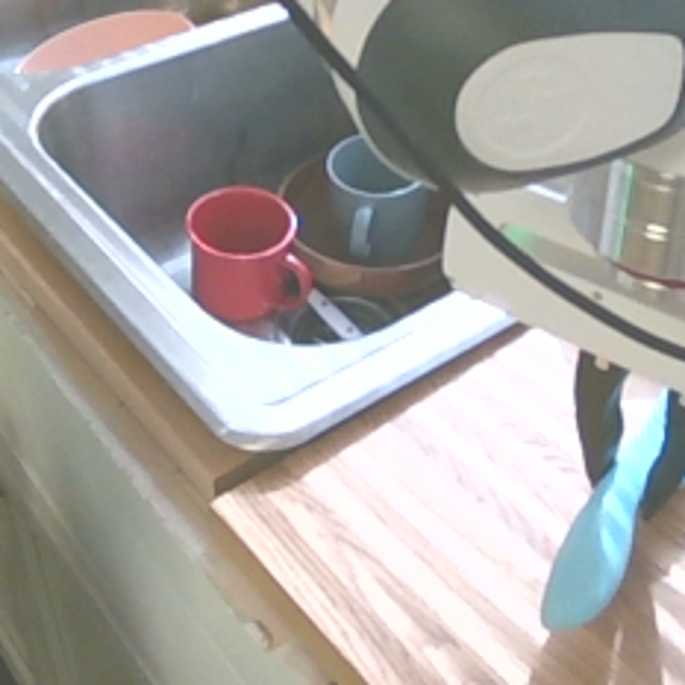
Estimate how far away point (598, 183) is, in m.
0.413
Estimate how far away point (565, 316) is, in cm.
49.1
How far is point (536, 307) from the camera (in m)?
0.500
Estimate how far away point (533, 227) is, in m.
0.481
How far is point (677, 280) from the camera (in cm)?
42.9
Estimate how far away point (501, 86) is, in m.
0.327
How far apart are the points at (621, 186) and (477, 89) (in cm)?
10.2
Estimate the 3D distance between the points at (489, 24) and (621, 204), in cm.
12.0
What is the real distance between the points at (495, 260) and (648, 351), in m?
0.074
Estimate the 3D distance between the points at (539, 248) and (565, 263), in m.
0.013
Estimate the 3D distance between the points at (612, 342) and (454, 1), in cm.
21.7
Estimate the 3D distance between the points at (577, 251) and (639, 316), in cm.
3.5
